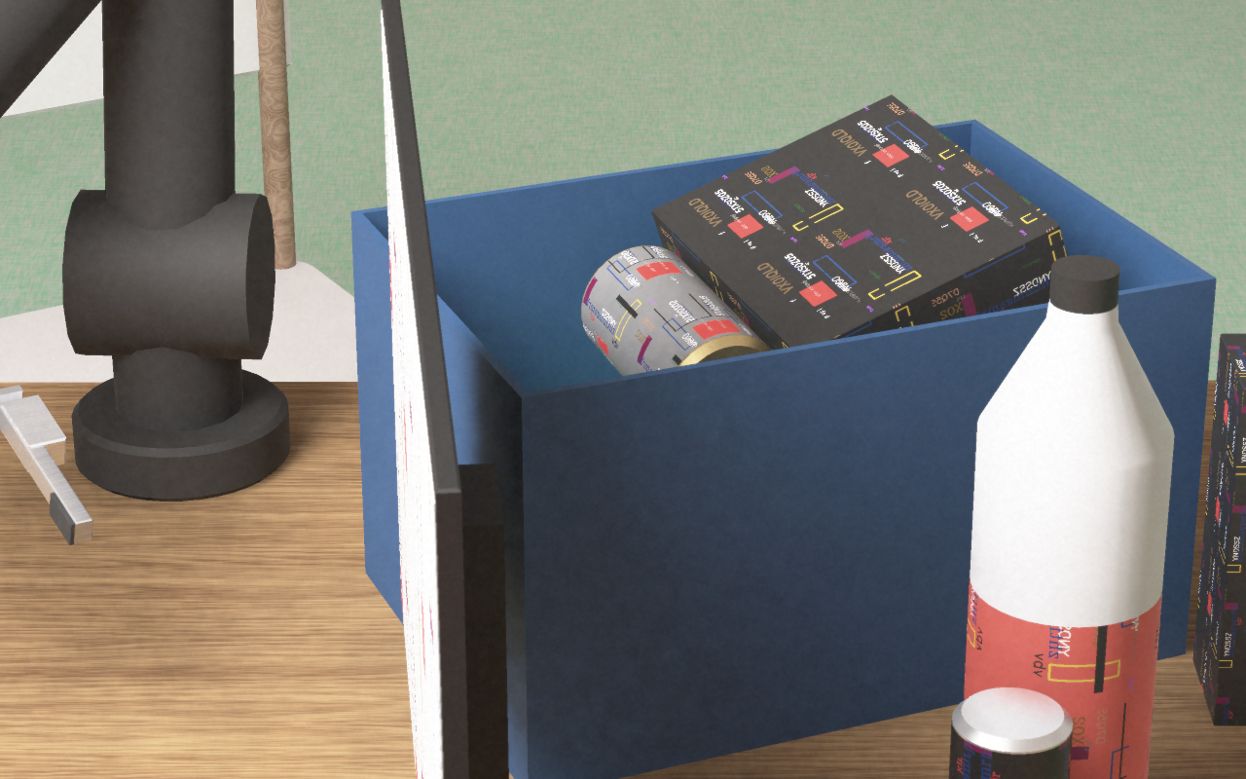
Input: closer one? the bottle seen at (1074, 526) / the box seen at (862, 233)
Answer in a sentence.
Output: Of the two, the bottle seen at (1074, 526) and the box seen at (862, 233), the one nearest the camera is the bottle.
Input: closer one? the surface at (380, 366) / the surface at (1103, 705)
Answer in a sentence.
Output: Of the two, the surface at (380, 366) and the surface at (1103, 705), the one nearest the camera is the surface at (1103, 705).
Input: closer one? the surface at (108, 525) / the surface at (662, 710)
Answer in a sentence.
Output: Of the two, the surface at (108, 525) and the surface at (662, 710), the one nearest the camera is the surface at (662, 710).
